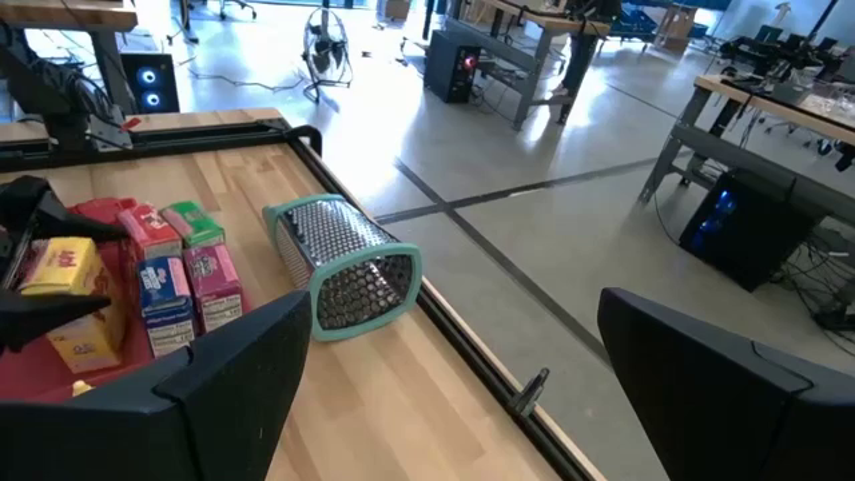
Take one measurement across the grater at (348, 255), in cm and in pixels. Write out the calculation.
Actual size ≈ 20.3 cm
Edge pixels: (323, 195), (379, 325)
Size in the image = √((379 − 323)² + (325 − 195)²) = 142 px
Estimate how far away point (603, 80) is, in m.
5.154
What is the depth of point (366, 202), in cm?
231.8
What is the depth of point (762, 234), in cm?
224.7
